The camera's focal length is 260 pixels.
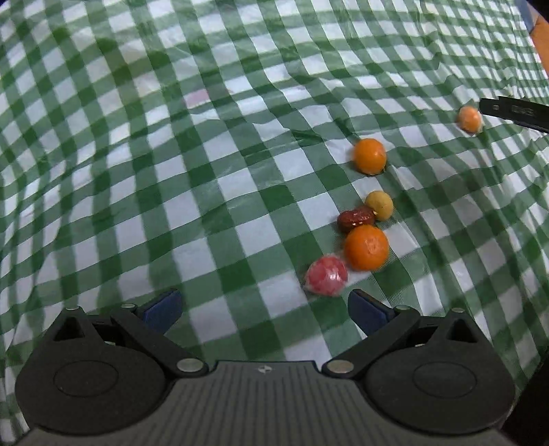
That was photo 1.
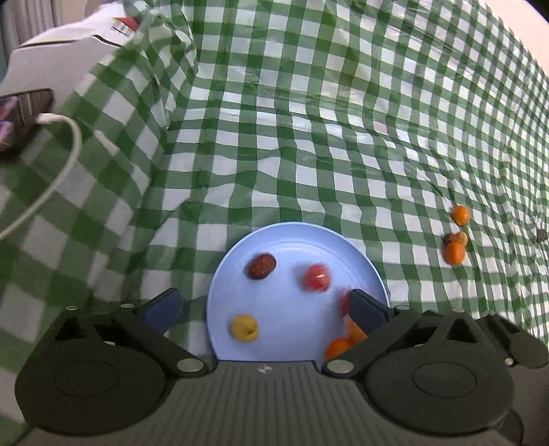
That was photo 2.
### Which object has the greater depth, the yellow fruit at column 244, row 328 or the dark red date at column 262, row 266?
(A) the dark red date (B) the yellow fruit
A

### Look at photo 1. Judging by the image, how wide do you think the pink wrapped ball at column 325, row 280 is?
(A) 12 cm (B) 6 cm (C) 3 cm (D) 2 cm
C

